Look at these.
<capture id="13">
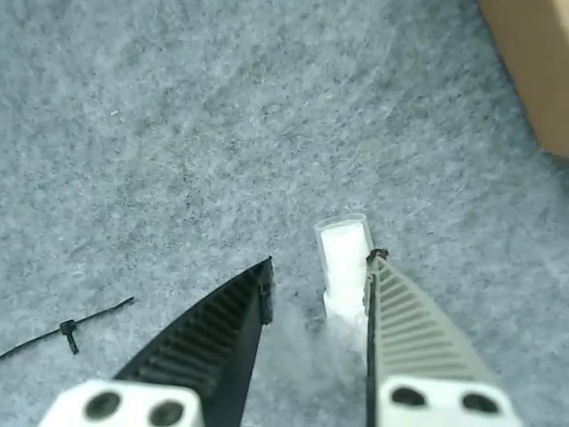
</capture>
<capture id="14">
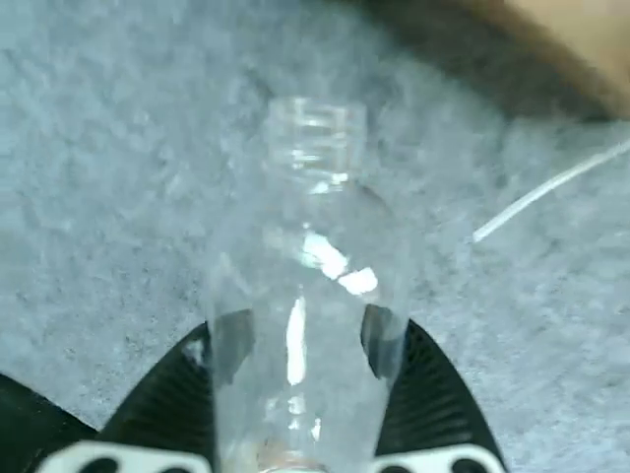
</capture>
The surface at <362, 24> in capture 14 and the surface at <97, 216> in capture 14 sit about 4.7 inches from each other.
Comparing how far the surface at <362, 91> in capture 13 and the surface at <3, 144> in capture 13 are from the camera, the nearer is the surface at <362, 91> in capture 13.
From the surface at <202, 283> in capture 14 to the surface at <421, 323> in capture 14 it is 3.5 inches.
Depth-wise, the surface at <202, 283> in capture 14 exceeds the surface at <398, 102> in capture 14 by 1.0 inches.
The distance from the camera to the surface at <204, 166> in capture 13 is 5.5 inches.
